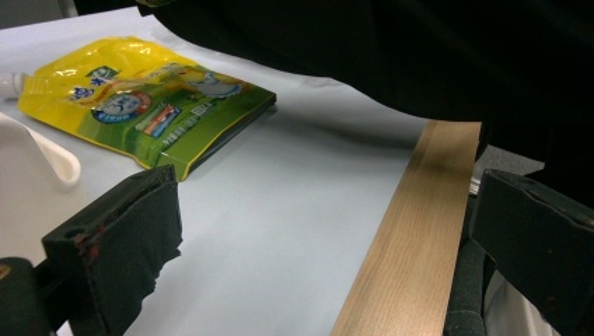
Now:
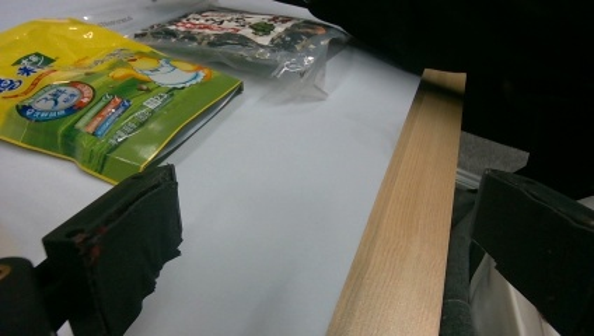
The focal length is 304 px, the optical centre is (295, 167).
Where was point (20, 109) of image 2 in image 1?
[94, 113]
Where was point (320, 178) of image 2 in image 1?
[341, 180]
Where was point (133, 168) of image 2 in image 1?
[181, 166]
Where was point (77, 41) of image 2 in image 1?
[137, 56]
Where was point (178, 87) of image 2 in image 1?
[220, 97]
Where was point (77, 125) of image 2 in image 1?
[138, 127]
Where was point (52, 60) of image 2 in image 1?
[116, 73]
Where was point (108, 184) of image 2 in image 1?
hidden
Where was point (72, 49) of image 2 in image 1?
[132, 63]
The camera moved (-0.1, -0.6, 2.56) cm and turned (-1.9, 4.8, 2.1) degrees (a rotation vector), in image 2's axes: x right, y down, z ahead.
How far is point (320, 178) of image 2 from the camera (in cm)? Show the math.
In image 1: (341, 180)
Lens distortion: small
With the camera's turn undone = (341, 180) rotated by (1.9, -4.8, -2.1) degrees = (315, 169)
Disparity in y = 169 − 178 = -9 px, too small to triangulate
Estimated depth ≈ 19.6 cm
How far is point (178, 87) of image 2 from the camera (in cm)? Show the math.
In image 1: (220, 97)
Lens distortion: small
With the camera's turn undone = (220, 97) rotated by (1.9, -4.8, -2.1) degrees = (189, 88)
Disparity in x = 189 − 178 = 11 px
Pixels from centre = 189 − 295 = -106 px
Depth = (focal length × move right − pixels from centre × move ahead) ÷ disparity = (304 × (-0.1) − (-106) × 2.56) ÷ 11 = (-30.4 − (-271.36)) ÷ 11 = 240.96 ÷ 11 = 21.9 cm
